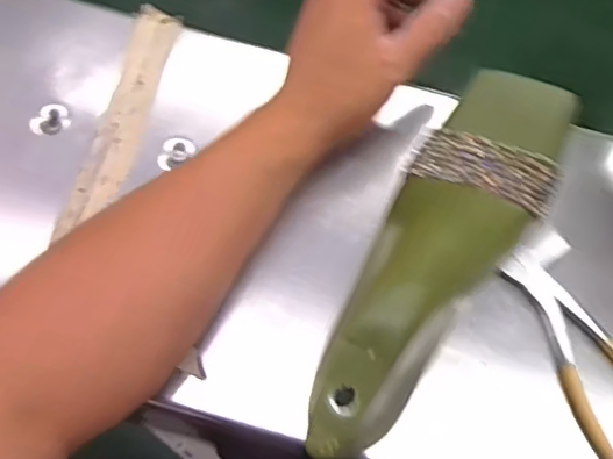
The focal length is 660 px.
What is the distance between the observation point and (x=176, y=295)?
0.385 metres

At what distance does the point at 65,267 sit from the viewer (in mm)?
364

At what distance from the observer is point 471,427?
0.405 meters

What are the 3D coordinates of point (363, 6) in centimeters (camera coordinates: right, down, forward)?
(3.3, -12.8, 38.6)

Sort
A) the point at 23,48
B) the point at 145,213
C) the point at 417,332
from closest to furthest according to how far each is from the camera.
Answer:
the point at 417,332, the point at 145,213, the point at 23,48

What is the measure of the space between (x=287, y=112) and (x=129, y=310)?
0.472 ft

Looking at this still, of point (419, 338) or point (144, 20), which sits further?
point (144, 20)

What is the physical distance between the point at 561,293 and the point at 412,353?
0.424 feet

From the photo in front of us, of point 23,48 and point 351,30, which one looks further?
point 23,48

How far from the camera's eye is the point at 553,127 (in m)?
0.368

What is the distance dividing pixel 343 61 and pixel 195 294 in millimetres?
159

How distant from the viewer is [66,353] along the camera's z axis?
35.5 cm

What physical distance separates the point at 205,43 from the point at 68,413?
26.7 centimetres

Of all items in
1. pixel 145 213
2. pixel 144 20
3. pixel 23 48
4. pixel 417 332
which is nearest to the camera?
pixel 417 332

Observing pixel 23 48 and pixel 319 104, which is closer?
pixel 319 104

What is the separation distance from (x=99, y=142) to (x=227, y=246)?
12.6 centimetres

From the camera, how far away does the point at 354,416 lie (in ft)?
1.023

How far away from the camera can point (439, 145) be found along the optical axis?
39.3 cm

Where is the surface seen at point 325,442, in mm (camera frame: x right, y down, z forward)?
(9, 100, 308)

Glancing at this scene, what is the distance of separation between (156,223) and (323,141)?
108 millimetres

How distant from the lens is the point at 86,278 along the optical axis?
36.5 cm

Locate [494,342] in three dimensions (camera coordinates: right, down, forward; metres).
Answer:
(0.118, 0.071, 0.407)

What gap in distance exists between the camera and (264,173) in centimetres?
39.4
